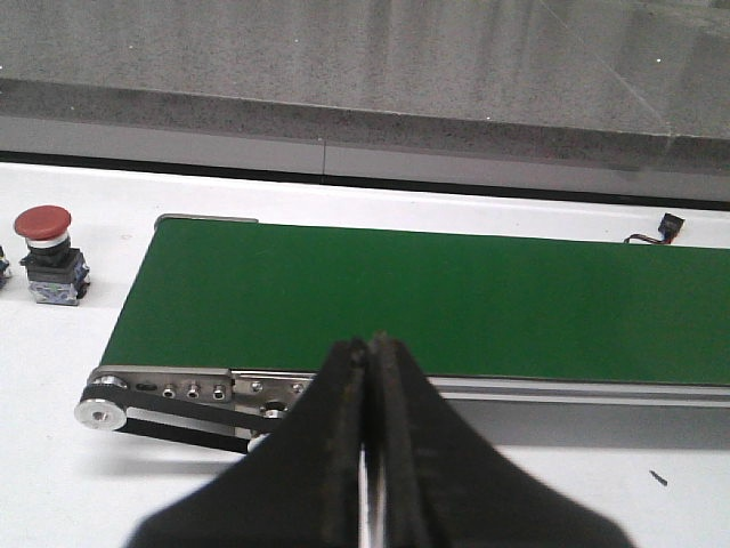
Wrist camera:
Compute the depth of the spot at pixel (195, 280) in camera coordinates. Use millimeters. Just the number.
395
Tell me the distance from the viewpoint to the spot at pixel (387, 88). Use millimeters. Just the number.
629
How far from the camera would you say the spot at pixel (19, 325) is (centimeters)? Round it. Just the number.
43
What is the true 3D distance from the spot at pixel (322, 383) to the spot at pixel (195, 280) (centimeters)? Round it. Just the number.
32
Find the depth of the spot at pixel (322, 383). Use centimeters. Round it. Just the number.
10
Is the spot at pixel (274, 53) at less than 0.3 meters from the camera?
no
